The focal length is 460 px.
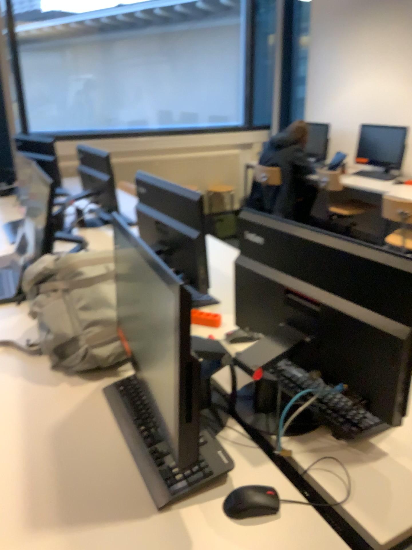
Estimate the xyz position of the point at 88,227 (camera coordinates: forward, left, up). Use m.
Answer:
(2.81, 0.71, 0.25)

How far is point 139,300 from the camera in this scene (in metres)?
1.00

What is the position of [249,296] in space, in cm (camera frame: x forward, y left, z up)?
(134, -13, -8)

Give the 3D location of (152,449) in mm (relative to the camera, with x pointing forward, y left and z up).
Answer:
(1047, 119, -407)

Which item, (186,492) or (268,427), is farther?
(268,427)

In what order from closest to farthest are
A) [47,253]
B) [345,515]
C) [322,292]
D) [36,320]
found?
[345,515] → [322,292] → [36,320] → [47,253]

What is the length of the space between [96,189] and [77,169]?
0.18 m

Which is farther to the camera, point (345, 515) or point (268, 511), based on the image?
point (345, 515)

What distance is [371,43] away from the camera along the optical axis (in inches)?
177

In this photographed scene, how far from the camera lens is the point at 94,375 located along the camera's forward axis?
138 cm

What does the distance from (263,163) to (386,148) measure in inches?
47.0

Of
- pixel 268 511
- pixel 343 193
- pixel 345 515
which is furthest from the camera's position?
pixel 343 193

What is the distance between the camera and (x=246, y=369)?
45.9 inches

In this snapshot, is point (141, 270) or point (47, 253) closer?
point (141, 270)

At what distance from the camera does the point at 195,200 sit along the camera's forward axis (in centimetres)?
165

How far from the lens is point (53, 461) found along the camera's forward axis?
104 centimetres

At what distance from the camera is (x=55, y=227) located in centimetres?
264

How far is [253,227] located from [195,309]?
17.6 inches

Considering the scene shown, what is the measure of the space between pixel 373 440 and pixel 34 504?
765mm

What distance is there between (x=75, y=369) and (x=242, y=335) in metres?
0.52

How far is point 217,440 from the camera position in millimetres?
1075

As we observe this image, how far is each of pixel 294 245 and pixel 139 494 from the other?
2.19ft

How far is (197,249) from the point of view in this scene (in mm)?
1701
